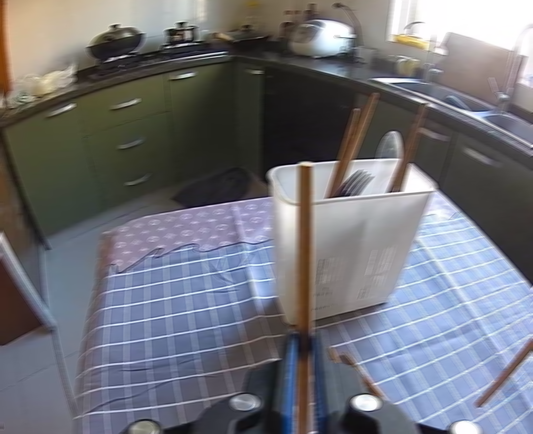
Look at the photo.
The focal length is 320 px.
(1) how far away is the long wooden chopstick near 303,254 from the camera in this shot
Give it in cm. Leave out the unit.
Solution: 11.5
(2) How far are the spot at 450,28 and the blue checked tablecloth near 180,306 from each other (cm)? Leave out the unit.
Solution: 167.1
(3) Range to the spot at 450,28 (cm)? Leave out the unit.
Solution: 120.1
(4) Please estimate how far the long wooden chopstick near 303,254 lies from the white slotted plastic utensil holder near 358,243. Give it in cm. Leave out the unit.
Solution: 17.3
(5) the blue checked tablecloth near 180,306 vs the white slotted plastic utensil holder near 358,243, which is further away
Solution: blue checked tablecloth
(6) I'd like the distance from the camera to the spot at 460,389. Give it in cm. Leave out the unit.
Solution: 24.9
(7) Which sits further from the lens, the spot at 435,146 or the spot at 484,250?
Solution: spot at 435,146
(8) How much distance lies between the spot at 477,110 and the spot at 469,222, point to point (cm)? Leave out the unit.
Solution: 77.6
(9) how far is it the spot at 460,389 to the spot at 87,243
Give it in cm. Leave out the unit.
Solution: 176.8
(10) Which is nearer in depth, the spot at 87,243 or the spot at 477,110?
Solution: spot at 477,110
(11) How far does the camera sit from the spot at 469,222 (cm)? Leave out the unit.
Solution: 49.0
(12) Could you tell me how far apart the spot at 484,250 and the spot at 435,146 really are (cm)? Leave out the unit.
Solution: 54.3
